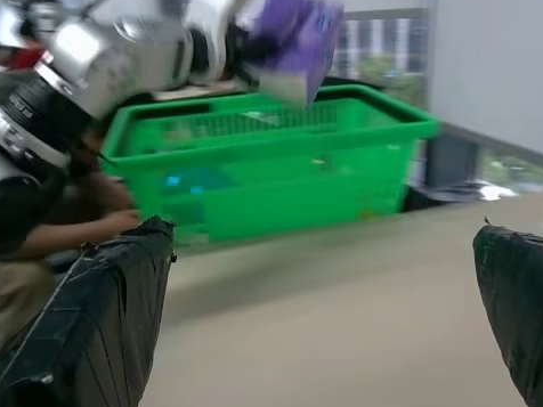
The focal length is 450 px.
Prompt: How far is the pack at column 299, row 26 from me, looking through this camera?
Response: 16.2 inches.

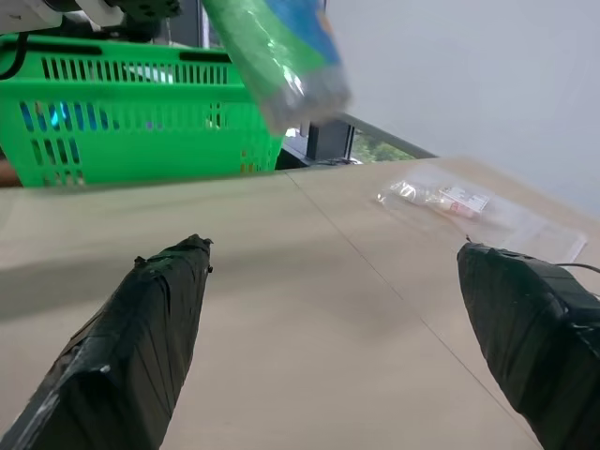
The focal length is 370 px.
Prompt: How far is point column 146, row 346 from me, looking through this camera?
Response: 2.4 inches.

